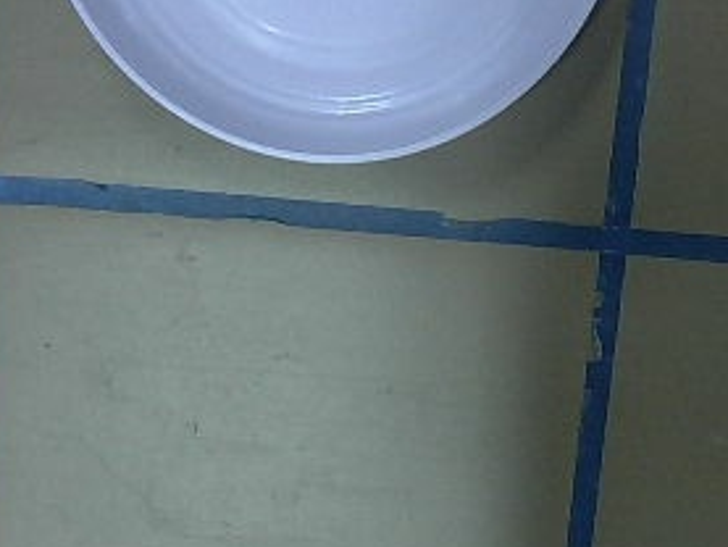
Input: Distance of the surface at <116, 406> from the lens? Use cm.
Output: The camera is 47.3 cm from the surface at <116, 406>.
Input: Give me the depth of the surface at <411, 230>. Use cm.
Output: Depth: 45.4 cm.
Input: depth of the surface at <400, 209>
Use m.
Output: Roughly 0.453 m.
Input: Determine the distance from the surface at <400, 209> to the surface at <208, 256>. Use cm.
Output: 7.4 cm
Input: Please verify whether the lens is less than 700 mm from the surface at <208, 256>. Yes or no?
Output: Yes.
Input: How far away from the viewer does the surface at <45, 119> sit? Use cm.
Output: The camera is 45.8 cm from the surface at <45, 119>.
